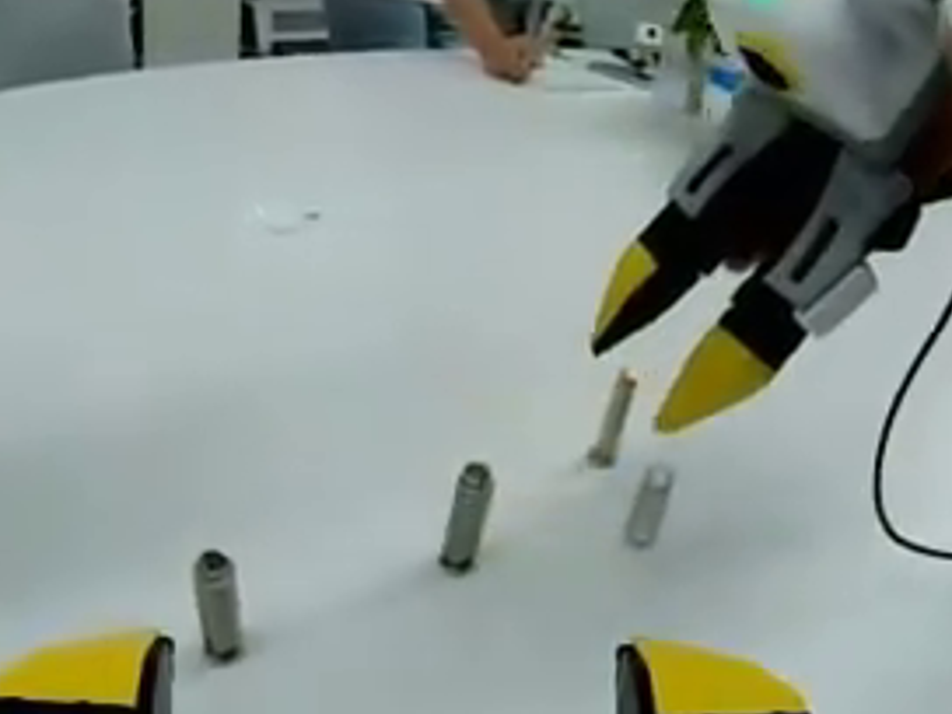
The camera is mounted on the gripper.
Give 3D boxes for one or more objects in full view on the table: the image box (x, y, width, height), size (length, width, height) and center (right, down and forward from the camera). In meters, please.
1. small metal cylinder: [192, 550, 53, 112], [0.014, 0.013, 0.056], [-0.092, 0.100, 0.251] m
2. small metal cylinder: [441, 462, 53, 112], [0.016, 0.008, 0.054], [-0.004, 0.073, 0.313] m

